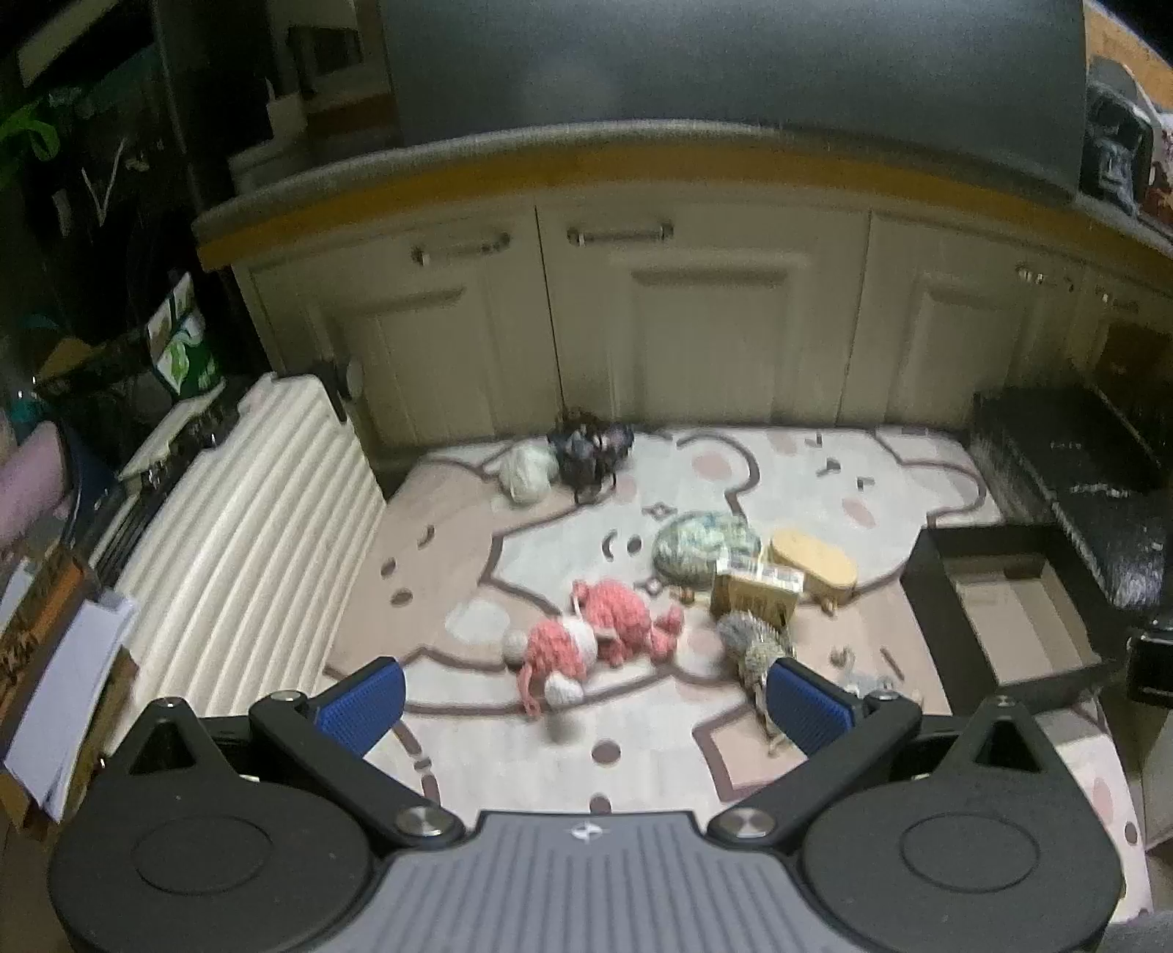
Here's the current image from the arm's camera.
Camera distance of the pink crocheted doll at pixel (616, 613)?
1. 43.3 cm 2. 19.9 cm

1

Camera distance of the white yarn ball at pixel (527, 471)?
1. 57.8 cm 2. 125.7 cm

1

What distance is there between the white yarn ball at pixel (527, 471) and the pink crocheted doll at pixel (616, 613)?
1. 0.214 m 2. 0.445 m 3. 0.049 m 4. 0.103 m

1

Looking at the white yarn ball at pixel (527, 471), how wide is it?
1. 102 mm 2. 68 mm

2

